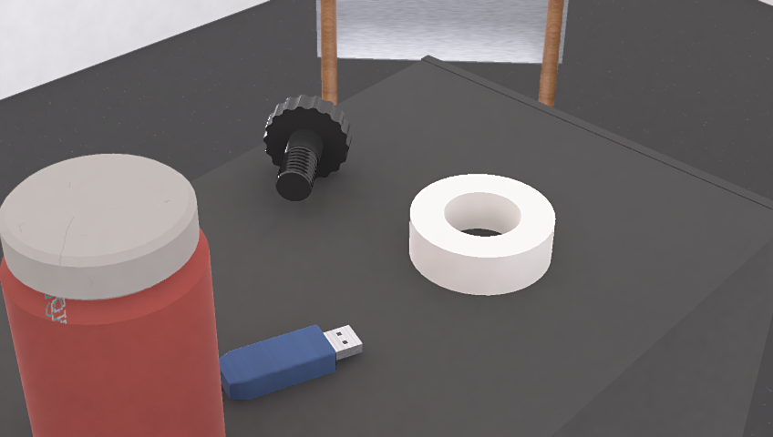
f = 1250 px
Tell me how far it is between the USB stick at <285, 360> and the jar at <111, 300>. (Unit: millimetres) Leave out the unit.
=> 120
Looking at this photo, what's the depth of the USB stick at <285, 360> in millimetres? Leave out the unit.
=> 453
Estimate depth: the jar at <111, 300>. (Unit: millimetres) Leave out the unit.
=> 343
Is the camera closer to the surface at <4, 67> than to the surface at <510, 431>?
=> no
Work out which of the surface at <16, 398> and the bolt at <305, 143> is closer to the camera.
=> surface at <16, 398>
